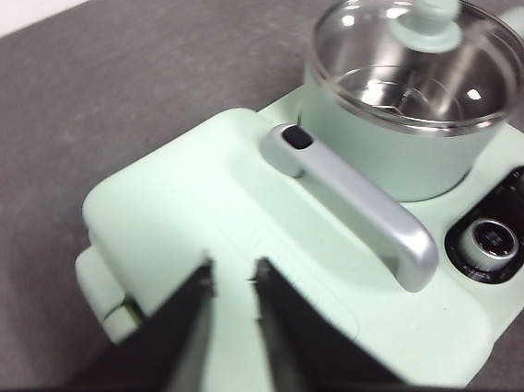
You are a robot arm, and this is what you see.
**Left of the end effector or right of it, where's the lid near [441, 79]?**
Right.

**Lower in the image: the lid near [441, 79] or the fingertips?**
The fingertips.

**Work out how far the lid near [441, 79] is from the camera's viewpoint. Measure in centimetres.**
37.3 centimeters.

